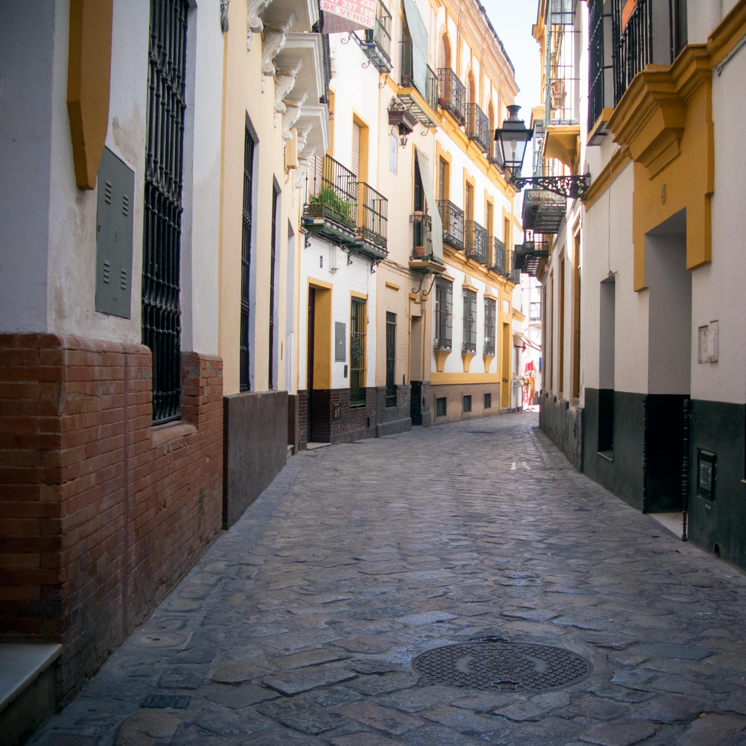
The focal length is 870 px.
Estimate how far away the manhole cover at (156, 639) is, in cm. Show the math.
Endpoints: (132, 639), (187, 639)
Physical size ≈ 26.7 cm
Apparent size = 187 − 132 = 55 px
Distance from the camera = focal length × physical size / apparent size = 870 × 26.7 / 55 = 422.3 cm
